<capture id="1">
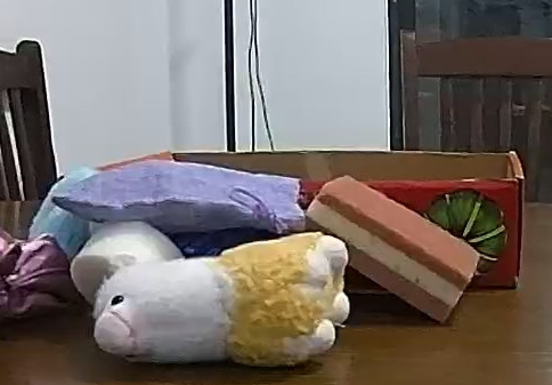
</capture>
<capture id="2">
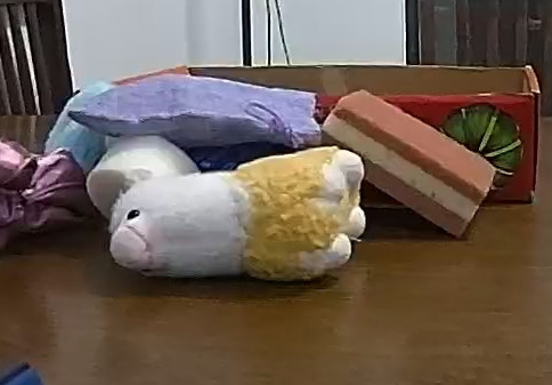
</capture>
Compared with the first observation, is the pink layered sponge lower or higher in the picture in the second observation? higher
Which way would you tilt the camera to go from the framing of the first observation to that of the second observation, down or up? down
